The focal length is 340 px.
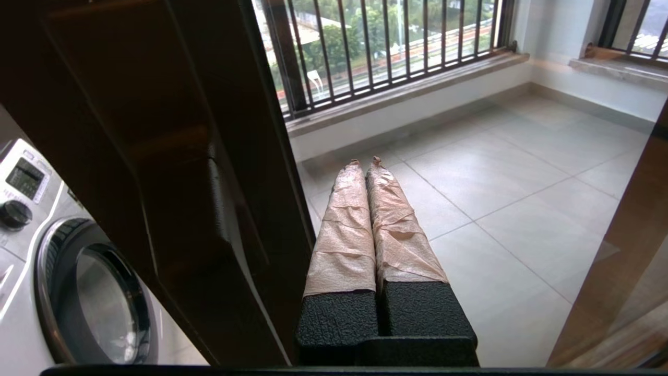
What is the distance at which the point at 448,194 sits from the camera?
6.160 ft

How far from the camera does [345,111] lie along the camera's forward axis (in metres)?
2.234

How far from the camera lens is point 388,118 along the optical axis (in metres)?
2.348

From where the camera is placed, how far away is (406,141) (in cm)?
227.2

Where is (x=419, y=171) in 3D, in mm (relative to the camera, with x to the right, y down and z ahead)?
(507, -140, 2060)

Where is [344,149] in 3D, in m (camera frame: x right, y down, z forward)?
(0.062, -0.314, 2.372)

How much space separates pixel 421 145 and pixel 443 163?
0.223 metres

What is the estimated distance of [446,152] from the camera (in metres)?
2.143

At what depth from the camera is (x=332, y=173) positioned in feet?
7.128

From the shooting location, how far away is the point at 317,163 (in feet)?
7.542

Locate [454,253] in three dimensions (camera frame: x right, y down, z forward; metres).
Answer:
(0.545, 0.274, 1.557)

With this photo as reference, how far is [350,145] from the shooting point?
2.380 m

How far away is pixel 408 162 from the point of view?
6.969ft
